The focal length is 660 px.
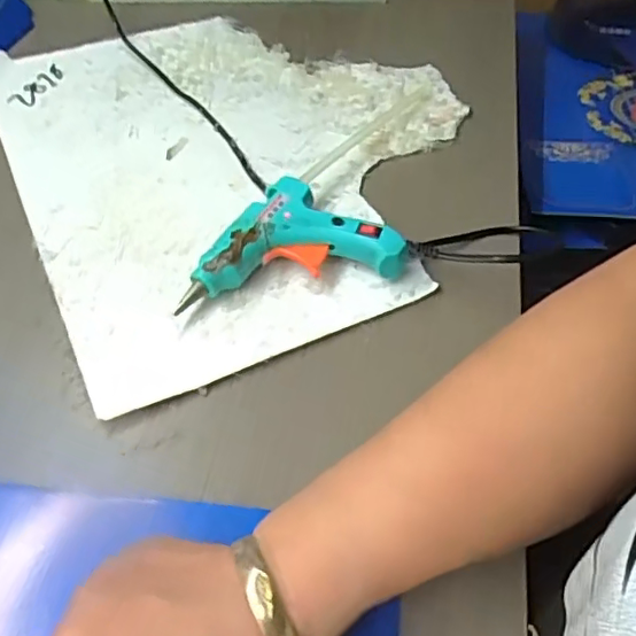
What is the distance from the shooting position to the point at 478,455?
0.257 metres

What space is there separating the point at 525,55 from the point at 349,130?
0.237 m

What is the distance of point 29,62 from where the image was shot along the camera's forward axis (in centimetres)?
57.5

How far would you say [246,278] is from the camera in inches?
16.28

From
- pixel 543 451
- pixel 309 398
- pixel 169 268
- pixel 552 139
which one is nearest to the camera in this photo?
pixel 543 451

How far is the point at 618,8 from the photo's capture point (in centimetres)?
75.3

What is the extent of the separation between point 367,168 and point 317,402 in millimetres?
202

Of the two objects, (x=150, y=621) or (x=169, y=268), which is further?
(x=169, y=268)

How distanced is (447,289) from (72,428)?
236mm

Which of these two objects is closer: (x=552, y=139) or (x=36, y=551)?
(x=36, y=551)

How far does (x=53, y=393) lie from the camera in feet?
1.219

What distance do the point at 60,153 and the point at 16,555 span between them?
30.9cm

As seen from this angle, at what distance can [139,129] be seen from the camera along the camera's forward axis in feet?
1.696

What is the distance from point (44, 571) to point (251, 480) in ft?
0.350

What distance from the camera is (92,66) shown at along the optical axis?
574mm

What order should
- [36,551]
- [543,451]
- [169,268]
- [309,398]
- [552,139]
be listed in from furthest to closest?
[552,139]
[169,268]
[309,398]
[36,551]
[543,451]

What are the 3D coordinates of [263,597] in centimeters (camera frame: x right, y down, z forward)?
(-2.0, 10.0, 23.5)

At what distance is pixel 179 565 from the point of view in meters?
0.252

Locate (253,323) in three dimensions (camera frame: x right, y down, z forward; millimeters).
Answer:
(-40, 3, 400)

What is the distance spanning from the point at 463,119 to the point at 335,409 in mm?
288

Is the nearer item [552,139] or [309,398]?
[309,398]

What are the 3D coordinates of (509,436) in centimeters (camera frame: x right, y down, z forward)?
(7.6, 4.7, 26.1)

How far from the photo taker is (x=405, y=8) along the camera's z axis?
0.667 m
